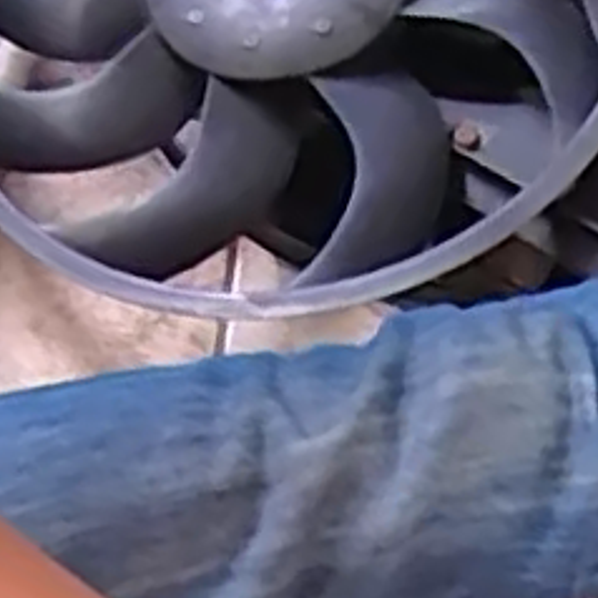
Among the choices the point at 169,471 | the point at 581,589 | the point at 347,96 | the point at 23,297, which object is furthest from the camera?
the point at 23,297

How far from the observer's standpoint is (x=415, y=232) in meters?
0.69

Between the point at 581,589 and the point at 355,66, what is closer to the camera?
the point at 581,589

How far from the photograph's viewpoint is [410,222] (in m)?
0.69

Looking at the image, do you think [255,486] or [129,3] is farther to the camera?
[129,3]

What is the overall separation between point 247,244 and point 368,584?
1.018ft

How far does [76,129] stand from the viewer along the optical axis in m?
0.76

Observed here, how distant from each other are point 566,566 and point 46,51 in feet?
1.33

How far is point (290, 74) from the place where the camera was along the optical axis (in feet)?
2.32

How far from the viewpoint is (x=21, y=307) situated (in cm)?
76.8

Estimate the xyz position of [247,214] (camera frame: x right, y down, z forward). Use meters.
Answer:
(-0.026, -0.042, 0.707)

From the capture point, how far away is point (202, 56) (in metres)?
0.72

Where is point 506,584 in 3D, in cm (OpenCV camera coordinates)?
(7.6, 10.3, 52.7)

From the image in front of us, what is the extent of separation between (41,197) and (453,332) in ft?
1.02

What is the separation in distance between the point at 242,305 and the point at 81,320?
13.4 cm

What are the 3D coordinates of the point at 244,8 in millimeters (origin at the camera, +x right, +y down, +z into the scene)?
(-28, -149, 714)

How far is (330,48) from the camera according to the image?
2.303ft

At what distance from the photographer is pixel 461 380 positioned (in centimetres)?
50.7

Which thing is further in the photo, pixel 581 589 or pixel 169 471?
pixel 581 589

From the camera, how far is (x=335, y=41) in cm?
70.1

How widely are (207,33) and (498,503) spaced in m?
0.31

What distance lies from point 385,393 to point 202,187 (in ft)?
0.80

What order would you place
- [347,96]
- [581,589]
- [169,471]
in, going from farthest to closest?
[347,96] > [581,589] > [169,471]
